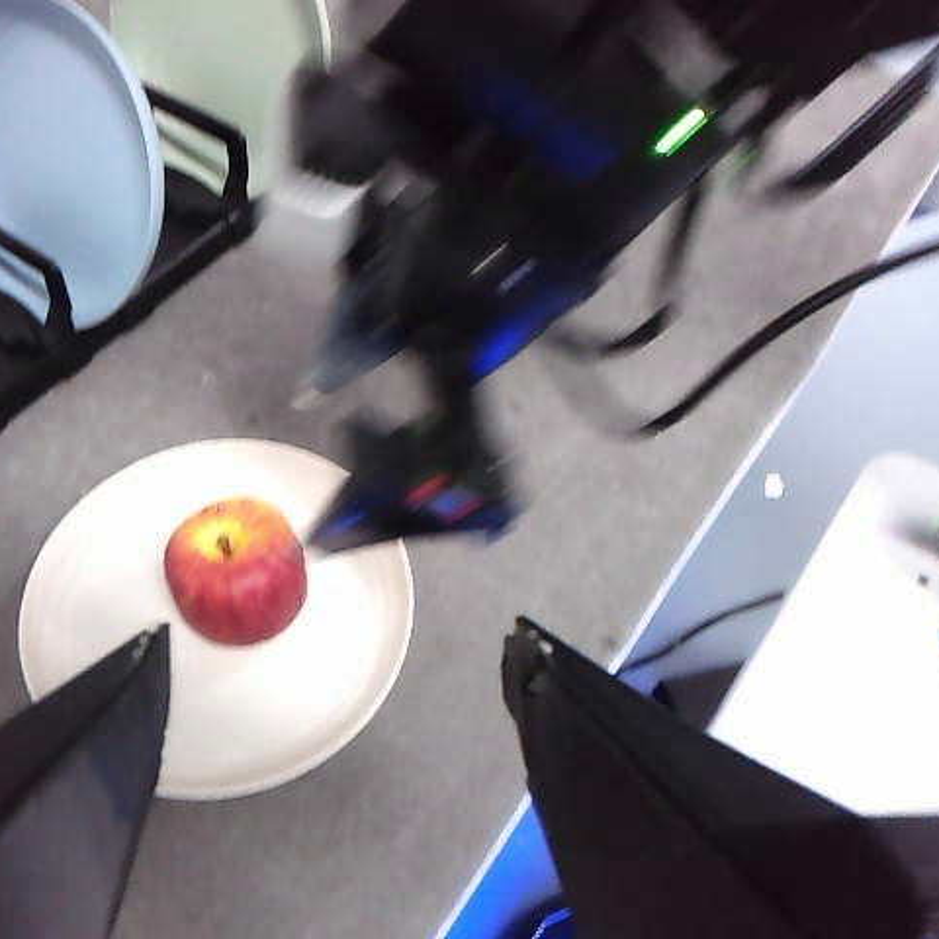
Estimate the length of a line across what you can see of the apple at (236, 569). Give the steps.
Actual size ≈ 7.4 cm
Edge pixels: (214, 503), (260, 640)
Size in pixels = √((260 - 214)² + (640 - 503)²) = 145 px
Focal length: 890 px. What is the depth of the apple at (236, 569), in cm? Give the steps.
Depth = focal length · actual size / size in pixels = 890 · 7.4 / 145 = 45.4 cm
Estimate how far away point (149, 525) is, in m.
0.510
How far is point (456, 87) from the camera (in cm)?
24.5
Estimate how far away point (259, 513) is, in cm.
46.3
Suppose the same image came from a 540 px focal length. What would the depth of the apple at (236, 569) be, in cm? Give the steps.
Depth = focal length · actual size / size in pixels = 540 · 7.4 / 145 = 27.6 cm
